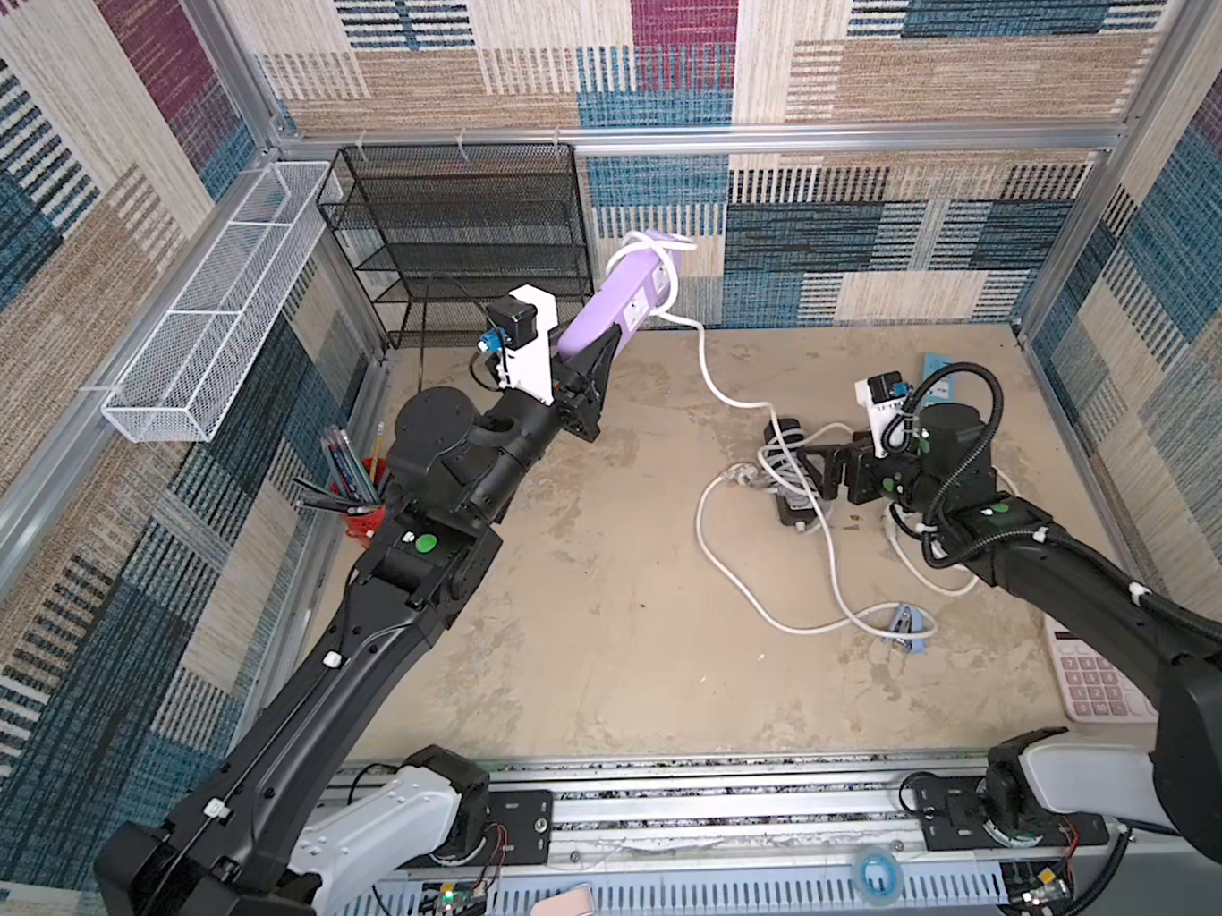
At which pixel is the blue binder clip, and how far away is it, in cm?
(906, 627), 87.0 cm
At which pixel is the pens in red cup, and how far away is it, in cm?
(353, 480), 91.4 cm
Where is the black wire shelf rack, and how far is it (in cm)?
(421, 224), 108.4 cm
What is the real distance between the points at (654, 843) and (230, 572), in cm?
61.3
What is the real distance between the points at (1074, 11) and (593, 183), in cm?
67.2
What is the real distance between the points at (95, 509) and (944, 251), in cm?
118.7
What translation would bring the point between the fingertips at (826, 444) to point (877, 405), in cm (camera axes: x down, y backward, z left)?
-5.0, 9.8, -3.6
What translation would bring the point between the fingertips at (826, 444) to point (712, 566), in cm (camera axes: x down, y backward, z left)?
17.2, -6.5, 14.2
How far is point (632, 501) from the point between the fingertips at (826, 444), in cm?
31.6
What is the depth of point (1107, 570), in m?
0.546
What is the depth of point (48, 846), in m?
0.609
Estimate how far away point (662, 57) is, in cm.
88.1
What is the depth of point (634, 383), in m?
1.168
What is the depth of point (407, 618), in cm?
47.3
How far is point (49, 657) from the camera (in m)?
0.614
